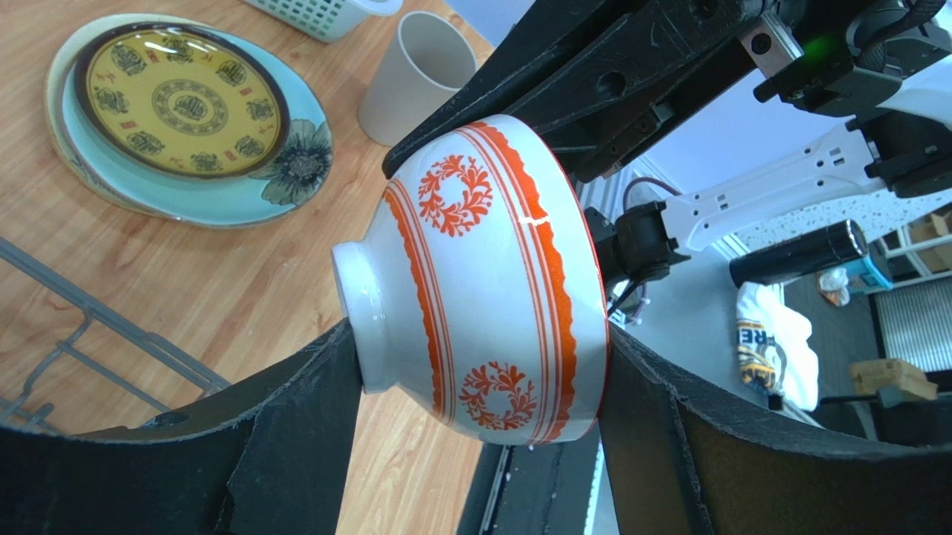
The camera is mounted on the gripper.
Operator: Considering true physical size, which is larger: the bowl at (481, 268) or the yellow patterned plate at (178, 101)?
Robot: the yellow patterned plate
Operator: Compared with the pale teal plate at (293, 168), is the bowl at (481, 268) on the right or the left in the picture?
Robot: right
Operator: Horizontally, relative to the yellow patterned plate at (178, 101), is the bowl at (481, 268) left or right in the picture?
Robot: right
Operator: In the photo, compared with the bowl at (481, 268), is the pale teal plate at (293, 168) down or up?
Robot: up
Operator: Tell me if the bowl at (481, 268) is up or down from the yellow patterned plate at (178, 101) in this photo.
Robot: down
